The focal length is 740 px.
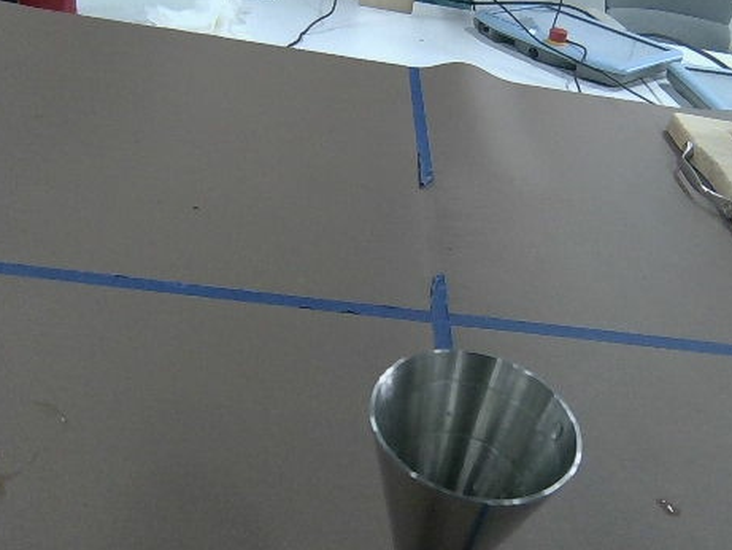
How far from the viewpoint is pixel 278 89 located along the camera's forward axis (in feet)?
2.065

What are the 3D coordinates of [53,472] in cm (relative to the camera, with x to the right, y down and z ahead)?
(-11.6, 7.4, 28.0)

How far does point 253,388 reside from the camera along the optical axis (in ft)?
1.084

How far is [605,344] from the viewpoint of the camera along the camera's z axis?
391 millimetres

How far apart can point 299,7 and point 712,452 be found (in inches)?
41.50

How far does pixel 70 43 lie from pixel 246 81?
0.505 ft

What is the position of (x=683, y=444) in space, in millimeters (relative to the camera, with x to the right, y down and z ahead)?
(148, 79, 333)

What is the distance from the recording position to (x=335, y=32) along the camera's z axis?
1.131 meters

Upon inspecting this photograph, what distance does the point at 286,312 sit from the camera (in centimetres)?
38.0

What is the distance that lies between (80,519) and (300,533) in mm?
78

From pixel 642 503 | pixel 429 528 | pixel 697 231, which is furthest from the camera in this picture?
pixel 697 231

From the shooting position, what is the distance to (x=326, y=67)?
690 millimetres

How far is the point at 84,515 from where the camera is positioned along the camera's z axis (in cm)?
26.7

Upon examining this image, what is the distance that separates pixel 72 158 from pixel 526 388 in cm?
39.4

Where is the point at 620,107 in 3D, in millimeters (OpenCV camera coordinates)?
(249, -165, 717)

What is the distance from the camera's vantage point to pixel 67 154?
48.6cm

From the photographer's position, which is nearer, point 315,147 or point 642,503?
point 642,503

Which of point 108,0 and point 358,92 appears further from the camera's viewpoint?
point 108,0

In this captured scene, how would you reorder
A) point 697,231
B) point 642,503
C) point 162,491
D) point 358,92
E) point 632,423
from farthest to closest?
point 358,92, point 697,231, point 632,423, point 642,503, point 162,491

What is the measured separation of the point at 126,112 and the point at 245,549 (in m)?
0.384

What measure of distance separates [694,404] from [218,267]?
25.7cm

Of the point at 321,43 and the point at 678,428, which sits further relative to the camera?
the point at 321,43

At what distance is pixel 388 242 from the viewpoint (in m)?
0.449
